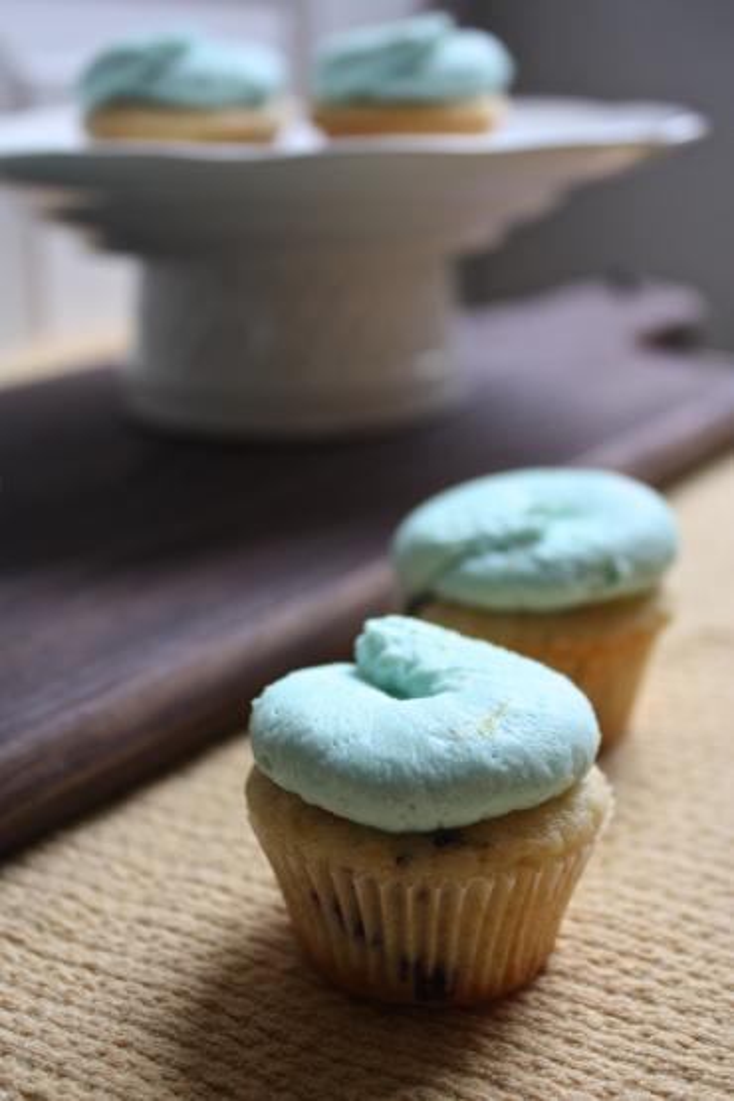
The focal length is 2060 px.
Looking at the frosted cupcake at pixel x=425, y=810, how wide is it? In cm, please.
6.6
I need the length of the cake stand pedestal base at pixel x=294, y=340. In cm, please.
10.8
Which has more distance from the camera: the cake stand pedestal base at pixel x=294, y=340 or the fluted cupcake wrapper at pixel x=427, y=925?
cake stand pedestal base
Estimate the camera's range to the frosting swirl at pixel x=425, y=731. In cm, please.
38.0
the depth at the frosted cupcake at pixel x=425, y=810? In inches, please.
14.7
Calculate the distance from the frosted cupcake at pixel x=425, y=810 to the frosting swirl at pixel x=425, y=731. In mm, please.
15
